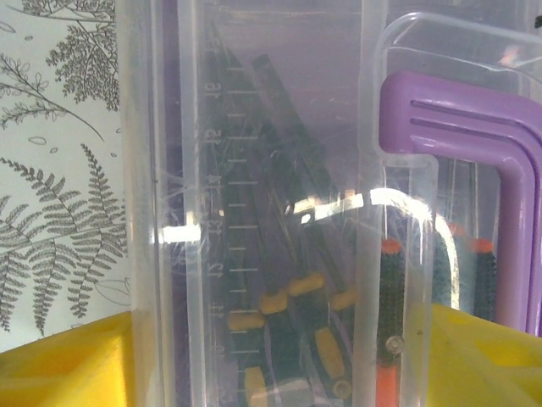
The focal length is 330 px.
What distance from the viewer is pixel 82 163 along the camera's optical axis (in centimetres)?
18.5

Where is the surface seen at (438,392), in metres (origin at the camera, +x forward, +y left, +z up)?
(0.081, -0.041, -0.047)

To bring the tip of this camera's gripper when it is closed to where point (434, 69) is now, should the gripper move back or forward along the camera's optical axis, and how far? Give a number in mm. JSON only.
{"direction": "forward", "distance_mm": 47}

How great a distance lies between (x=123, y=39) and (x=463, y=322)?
20.3 cm

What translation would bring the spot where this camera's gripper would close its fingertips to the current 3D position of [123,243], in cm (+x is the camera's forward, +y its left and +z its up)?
(9.9, 9.0, 1.1)

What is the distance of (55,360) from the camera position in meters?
0.071

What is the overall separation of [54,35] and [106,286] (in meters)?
0.142

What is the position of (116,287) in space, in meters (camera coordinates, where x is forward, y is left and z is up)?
(0.195, 0.094, -0.050)

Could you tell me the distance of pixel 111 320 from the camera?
85 mm

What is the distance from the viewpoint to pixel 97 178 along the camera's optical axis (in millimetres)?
187

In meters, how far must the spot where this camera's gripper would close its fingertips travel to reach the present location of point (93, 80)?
0.169

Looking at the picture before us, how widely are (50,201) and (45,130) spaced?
0.039m

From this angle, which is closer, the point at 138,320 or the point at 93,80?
the point at 138,320

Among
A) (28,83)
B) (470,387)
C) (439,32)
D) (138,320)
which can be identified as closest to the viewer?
(470,387)

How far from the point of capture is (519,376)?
59mm

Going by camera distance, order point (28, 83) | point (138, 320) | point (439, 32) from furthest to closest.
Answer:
point (28, 83)
point (439, 32)
point (138, 320)

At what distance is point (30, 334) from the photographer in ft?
0.621

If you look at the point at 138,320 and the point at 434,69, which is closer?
the point at 138,320

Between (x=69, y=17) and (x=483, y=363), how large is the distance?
0.755ft

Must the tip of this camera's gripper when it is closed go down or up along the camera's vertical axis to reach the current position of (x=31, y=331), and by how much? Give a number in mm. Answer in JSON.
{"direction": "down", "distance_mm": 39}

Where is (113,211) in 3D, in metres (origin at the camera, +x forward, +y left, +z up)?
(0.191, 0.093, -0.004)

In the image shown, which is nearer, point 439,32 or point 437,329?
point 437,329

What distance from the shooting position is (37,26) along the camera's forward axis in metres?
0.174

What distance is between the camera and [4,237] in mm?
182

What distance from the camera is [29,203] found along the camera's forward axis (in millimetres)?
182

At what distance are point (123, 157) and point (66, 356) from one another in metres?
0.139
